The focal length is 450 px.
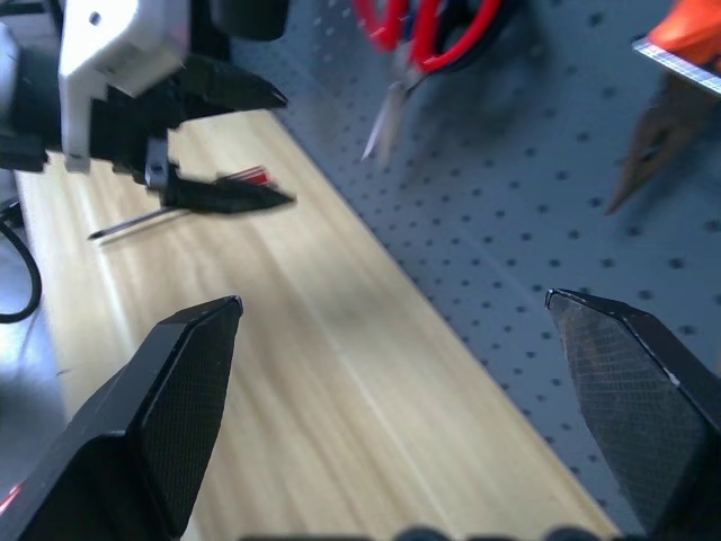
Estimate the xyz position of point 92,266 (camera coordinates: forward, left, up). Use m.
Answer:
(0.386, 0.231, 0.004)

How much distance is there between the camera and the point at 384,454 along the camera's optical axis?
0.311 m

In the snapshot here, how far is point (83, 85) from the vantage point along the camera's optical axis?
17.7 centimetres

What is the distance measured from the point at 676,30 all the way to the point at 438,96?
15.7 centimetres

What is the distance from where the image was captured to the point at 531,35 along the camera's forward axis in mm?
229

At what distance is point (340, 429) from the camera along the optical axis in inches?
12.55

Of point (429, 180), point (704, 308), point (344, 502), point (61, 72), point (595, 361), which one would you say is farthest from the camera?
point (429, 180)

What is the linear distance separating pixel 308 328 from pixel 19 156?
22.8 centimetres

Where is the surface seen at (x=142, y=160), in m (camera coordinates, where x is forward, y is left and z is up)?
(0.229, 0.110, 0.057)

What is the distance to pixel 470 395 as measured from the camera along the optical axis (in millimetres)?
349

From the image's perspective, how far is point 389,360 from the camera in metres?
0.359

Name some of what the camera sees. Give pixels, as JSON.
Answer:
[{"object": "red-handled screwdriver", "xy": [250, 175]}]

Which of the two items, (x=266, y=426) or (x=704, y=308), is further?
(x=266, y=426)

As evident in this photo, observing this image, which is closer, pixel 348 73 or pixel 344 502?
pixel 344 502

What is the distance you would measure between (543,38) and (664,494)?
0.735 ft

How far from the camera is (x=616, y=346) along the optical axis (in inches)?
3.12

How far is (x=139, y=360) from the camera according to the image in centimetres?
7.3

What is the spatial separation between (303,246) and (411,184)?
0.124 meters
